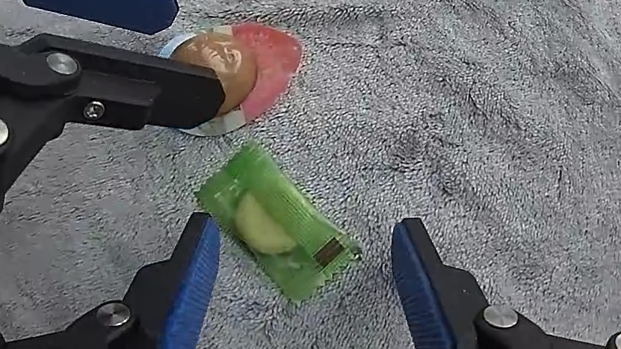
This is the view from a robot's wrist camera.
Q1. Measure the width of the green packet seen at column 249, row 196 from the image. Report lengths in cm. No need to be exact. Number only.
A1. 2

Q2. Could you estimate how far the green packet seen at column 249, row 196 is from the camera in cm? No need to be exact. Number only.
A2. 13

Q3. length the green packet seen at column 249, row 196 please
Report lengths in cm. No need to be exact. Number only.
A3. 5

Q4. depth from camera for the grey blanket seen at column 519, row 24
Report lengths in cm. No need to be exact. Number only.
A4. 16

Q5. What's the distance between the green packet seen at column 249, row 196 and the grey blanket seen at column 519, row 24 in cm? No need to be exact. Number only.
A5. 12

